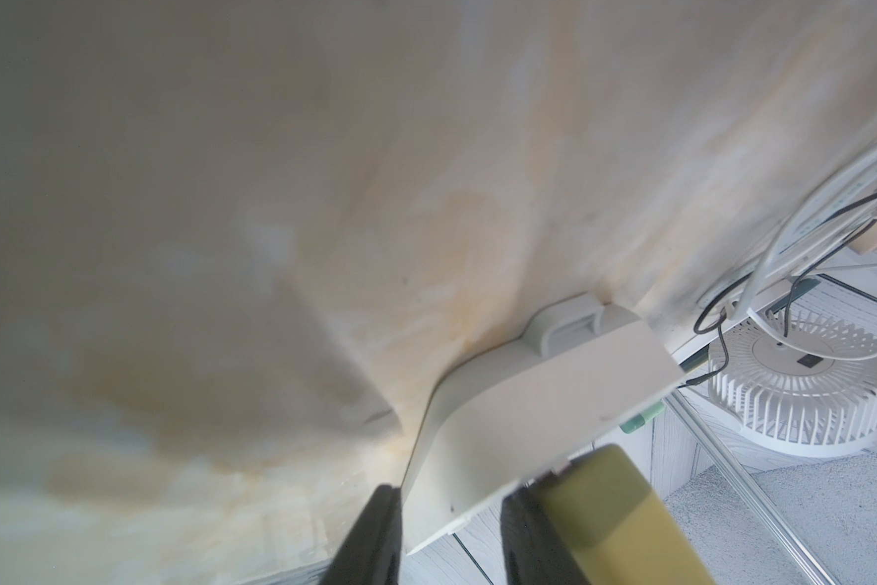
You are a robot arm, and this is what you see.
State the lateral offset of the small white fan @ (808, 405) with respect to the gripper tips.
Right 328 millimeters
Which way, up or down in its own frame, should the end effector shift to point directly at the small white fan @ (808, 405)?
Down
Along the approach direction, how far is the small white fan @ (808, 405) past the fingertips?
157 millimeters
